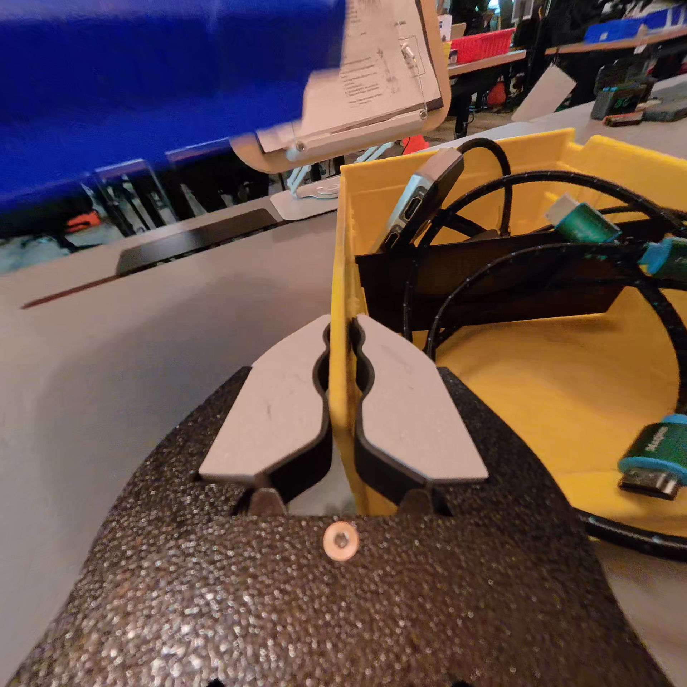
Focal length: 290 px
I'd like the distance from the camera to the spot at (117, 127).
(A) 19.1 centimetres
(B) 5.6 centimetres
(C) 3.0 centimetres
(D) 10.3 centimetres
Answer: D
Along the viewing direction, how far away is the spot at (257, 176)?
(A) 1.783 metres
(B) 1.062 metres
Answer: A
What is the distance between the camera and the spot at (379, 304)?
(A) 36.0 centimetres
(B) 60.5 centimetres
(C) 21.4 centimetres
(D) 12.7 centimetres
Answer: C
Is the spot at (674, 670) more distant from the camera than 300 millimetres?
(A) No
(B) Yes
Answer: A
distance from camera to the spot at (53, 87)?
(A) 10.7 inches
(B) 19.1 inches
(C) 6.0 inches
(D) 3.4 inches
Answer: D
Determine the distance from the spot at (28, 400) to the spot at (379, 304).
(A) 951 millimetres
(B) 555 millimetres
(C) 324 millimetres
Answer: C
